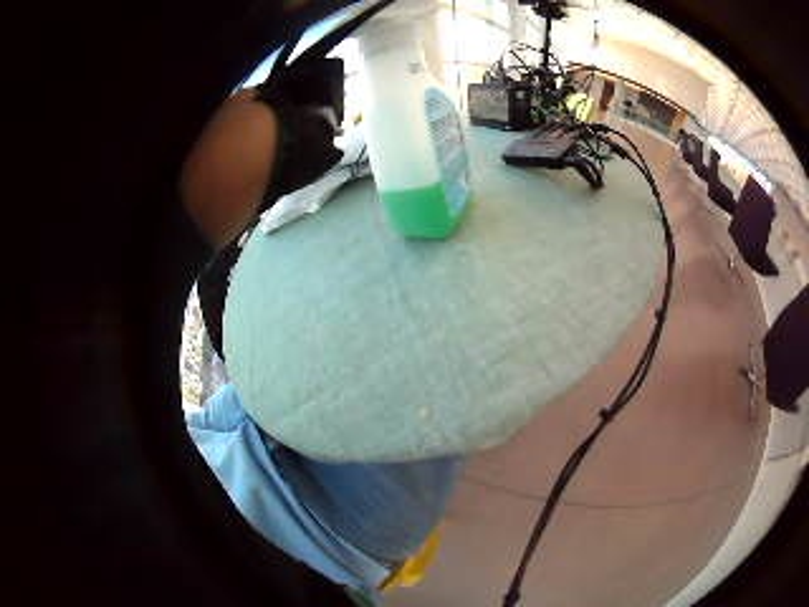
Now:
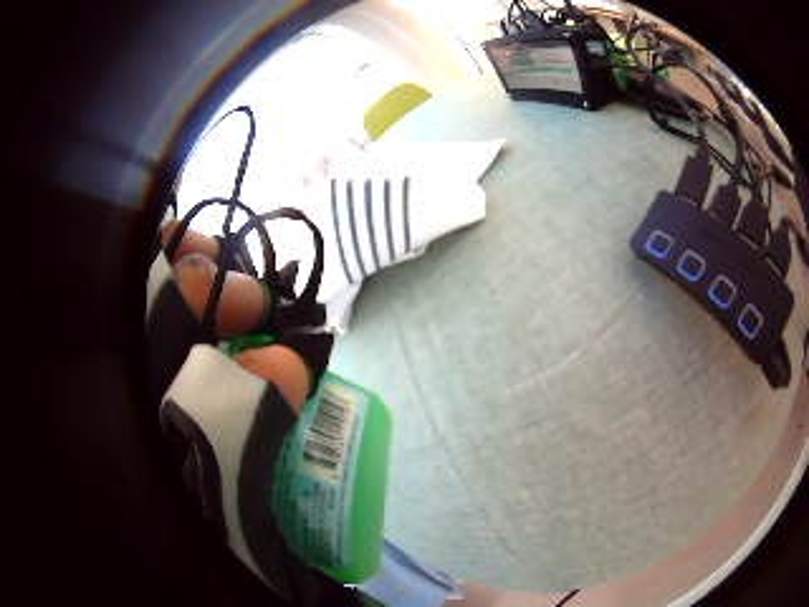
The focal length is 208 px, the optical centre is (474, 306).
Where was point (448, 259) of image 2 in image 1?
hidden
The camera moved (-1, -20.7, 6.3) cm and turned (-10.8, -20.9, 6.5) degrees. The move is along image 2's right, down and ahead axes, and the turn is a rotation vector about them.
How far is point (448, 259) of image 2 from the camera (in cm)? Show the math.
In image 1: hidden, so can't triangulate
Estimated depth ~ 15.8 cm
